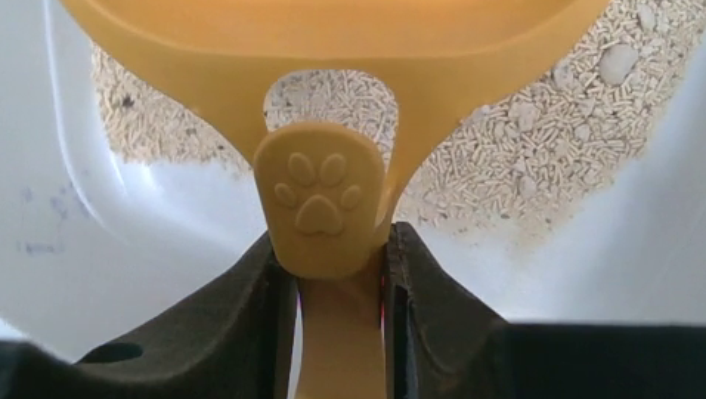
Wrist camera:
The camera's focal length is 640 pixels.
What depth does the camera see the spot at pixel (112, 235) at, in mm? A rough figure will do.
279

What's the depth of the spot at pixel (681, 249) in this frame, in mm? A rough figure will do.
217

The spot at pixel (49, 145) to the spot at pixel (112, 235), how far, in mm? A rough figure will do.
46

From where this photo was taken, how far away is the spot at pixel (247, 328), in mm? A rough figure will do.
89

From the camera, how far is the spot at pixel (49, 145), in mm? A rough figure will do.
267

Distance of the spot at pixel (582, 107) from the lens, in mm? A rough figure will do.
235

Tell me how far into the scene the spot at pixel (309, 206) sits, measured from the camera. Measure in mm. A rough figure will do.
105

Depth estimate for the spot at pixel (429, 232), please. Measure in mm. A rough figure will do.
263

